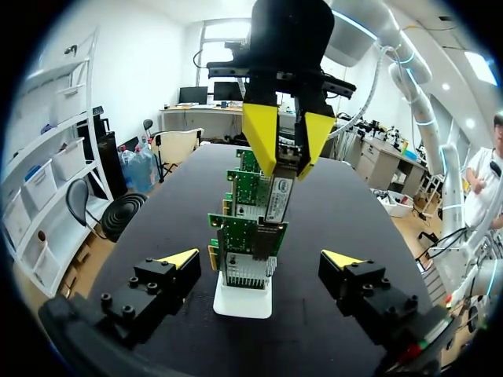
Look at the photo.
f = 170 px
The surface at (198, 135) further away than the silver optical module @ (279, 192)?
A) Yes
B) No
A)
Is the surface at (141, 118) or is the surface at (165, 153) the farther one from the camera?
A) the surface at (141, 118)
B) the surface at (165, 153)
A)
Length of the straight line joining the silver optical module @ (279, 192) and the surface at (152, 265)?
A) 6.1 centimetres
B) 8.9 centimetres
B)
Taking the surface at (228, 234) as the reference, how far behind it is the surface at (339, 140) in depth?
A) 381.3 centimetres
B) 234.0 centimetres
B)
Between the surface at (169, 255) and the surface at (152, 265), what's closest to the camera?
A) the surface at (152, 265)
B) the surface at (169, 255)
A)
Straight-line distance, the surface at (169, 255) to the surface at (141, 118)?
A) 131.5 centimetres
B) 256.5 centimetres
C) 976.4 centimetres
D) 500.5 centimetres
B)
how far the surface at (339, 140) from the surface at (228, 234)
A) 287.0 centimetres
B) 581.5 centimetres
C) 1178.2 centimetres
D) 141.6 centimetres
A)
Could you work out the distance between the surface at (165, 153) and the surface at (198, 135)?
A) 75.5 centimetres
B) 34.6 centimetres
B)
